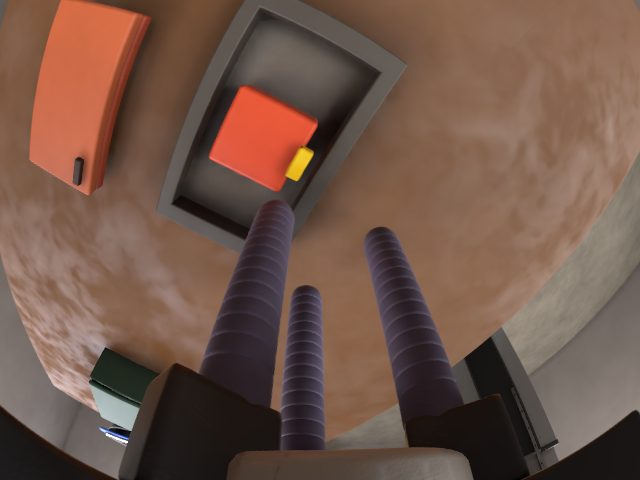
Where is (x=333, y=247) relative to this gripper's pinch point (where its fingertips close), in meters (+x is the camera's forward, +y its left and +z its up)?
(0.023, -0.007, 0.000)

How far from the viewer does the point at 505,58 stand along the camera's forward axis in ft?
0.341

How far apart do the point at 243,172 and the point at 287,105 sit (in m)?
0.034

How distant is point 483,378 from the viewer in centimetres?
70.2

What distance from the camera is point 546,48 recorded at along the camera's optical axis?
0.315 ft

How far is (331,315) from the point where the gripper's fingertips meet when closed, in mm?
73

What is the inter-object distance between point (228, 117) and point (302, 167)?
0.123ft

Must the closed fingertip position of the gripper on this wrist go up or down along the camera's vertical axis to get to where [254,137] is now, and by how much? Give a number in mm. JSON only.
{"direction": "up", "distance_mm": 46}

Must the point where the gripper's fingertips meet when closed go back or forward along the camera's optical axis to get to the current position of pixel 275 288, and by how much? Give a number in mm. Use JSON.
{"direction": "back", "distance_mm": 64}

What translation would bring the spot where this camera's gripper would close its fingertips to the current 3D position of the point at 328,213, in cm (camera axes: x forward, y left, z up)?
(1.2, -0.4, 1.8)

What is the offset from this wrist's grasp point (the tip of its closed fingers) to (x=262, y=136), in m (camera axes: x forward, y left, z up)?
(-0.032, 0.024, 0.046)

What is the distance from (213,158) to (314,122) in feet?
0.151

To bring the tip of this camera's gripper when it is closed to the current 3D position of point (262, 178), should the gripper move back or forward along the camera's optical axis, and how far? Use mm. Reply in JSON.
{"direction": "back", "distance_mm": 22}

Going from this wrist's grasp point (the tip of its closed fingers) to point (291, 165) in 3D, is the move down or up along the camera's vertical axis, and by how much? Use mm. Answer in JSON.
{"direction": "up", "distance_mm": 34}

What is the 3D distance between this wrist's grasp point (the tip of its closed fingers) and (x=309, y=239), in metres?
0.022

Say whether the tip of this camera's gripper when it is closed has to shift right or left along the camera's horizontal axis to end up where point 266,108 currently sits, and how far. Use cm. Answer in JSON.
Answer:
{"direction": "left", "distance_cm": 2.2}

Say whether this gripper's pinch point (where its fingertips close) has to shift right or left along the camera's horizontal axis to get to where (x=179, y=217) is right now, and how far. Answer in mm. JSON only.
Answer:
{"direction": "left", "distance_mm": 72}

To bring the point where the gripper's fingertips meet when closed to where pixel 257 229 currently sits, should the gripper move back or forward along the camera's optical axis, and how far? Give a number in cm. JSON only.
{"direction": "back", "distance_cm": 4.3}

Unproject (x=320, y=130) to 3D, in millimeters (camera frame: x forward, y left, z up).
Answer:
(123, 0, 50)

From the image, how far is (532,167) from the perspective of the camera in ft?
0.445
